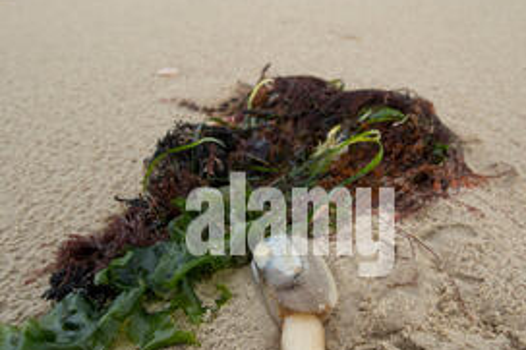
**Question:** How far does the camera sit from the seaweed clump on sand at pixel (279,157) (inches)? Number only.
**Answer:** 22.5

